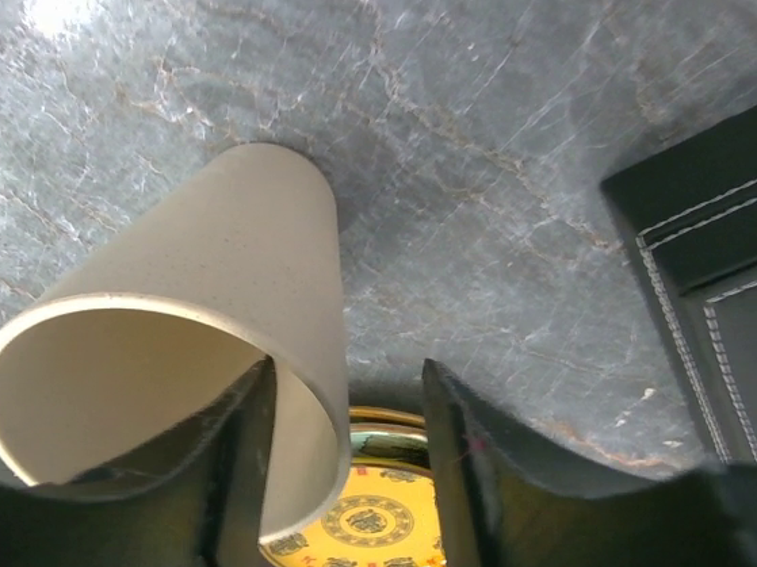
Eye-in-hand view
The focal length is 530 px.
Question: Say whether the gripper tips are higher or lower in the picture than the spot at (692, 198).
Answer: lower

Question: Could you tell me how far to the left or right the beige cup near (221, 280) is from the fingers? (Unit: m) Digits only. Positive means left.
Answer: 0.027

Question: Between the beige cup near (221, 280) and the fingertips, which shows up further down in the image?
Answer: the fingertips

